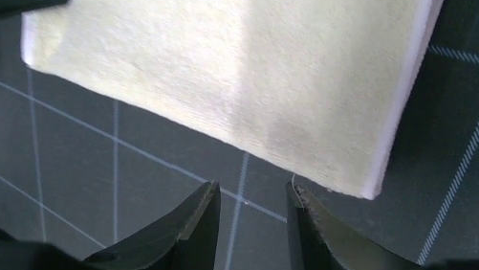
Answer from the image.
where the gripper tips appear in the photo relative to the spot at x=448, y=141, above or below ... below
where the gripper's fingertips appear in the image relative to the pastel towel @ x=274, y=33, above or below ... below
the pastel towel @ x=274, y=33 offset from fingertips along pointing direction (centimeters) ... 6.5
